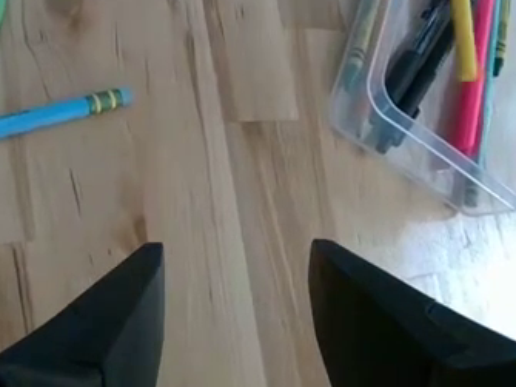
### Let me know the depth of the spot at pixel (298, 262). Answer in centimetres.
It's 24.0 centimetres away.

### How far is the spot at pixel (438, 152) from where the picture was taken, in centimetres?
The spot at pixel (438, 152) sits about 29.5 centimetres away.

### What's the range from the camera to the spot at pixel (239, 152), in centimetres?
I'd estimate 23.2 centimetres.

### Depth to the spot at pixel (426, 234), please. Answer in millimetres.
289 millimetres or so.

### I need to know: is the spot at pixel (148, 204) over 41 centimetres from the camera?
No.

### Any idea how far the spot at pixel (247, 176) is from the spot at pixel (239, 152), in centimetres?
They're about 1.2 centimetres apart.

